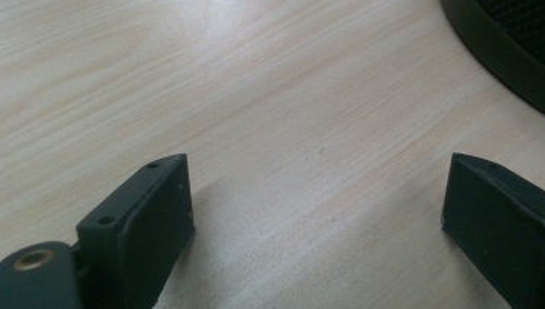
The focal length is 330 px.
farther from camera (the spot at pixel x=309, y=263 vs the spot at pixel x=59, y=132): the spot at pixel x=59, y=132
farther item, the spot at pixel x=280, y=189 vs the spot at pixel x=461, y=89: the spot at pixel x=461, y=89
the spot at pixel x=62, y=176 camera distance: 131 millimeters
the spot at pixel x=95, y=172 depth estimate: 131 millimeters
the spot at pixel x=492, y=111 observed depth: 140 millimeters
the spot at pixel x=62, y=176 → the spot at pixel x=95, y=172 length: 13 millimeters
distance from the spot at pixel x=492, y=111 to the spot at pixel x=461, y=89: 16 millimeters
